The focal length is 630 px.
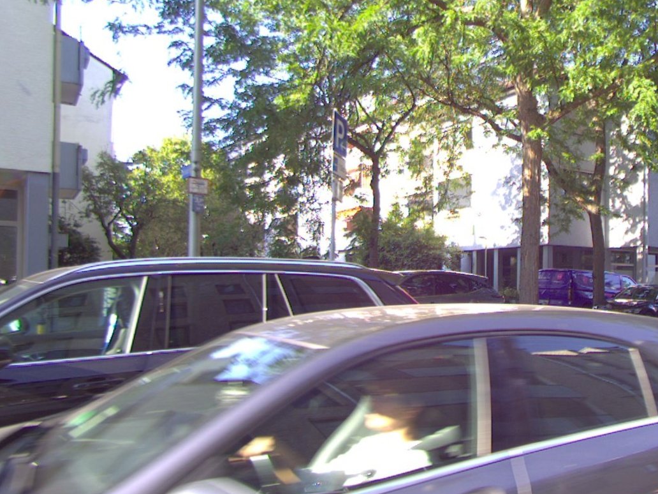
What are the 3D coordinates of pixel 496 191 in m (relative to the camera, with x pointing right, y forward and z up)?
(7.64, 27.94, 2.44)

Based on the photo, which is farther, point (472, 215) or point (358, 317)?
point (472, 215)

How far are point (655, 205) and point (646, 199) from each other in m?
0.65

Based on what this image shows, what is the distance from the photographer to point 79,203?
2815cm

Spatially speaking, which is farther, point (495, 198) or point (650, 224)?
point (495, 198)

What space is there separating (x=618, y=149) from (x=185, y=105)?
74.8 ft

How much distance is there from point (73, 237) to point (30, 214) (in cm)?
1323

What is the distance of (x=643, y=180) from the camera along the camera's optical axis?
24781 millimetres

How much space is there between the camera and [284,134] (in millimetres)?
11011

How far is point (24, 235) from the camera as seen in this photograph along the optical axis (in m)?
11.0

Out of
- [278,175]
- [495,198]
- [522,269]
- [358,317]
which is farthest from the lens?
[495,198]

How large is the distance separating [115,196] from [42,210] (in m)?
15.3

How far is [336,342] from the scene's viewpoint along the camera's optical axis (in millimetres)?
2961

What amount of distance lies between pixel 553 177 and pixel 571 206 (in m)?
1.62

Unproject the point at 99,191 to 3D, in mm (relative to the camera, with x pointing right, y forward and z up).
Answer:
(-9377, 28323, 2159)

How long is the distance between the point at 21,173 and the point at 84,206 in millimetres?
14937

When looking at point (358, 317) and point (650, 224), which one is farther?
point (650, 224)

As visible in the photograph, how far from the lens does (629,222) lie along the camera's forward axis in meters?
25.1

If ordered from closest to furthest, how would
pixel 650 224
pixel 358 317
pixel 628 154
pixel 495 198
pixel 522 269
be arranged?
1. pixel 358 317
2. pixel 522 269
3. pixel 628 154
4. pixel 650 224
5. pixel 495 198

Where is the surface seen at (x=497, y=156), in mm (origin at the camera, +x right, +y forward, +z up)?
(7704, 27941, 3994)

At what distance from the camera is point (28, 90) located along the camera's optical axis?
1110 cm

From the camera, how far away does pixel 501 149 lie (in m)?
24.7

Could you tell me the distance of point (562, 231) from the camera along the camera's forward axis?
25487 millimetres
